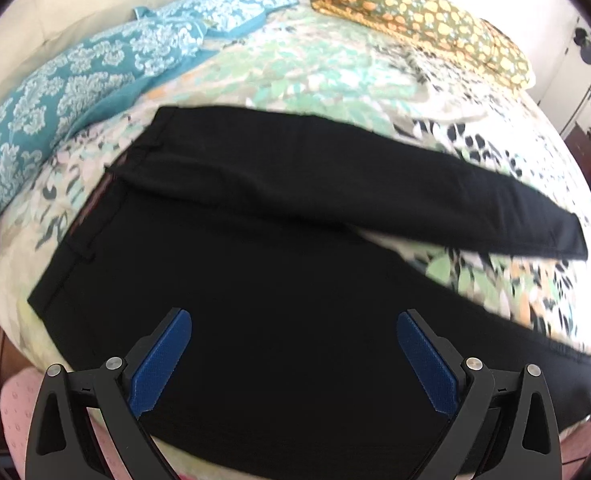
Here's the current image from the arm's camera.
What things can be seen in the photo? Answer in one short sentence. Black trousers, a bed with a patterned cover, blue and yellow patterned pillows, and a gripper with blue pads are in view.
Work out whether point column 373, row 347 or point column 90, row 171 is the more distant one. Point column 90, row 171
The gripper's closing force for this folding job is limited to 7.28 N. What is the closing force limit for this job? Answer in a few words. 7.28 N
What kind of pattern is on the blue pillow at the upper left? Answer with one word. Floral
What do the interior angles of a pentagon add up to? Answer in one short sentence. The interior angles of a pentagon add up to 540 degrees.
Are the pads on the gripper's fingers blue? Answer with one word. Yes
